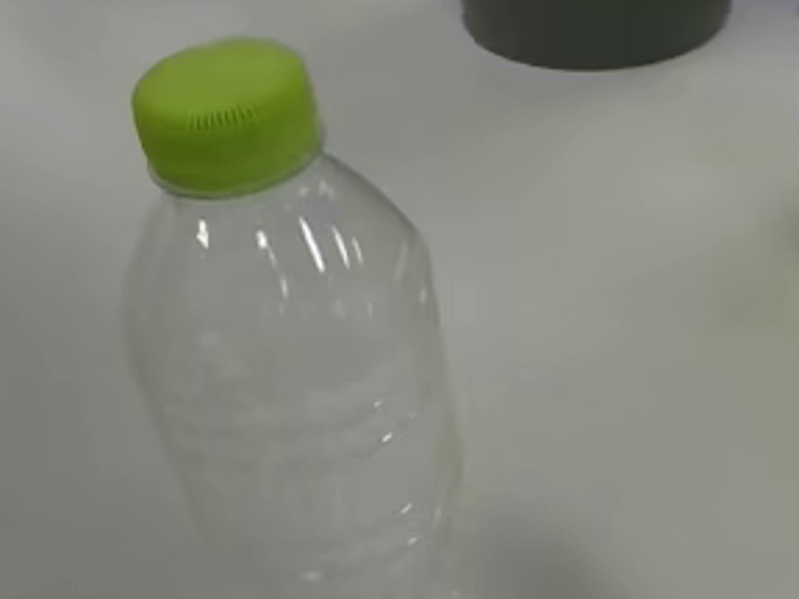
The bottle at (309,425) has a depth from the camera of 0.21 m.
The photo places the lime-green cap at (226,112) at a depth of 0.18 m.
In reality, the lime-green cap at (226,112) is 0.03 m wide.
The vector from the bottle at (309,425) to the lime-green cap at (226,112) has a length of 0.06 m.
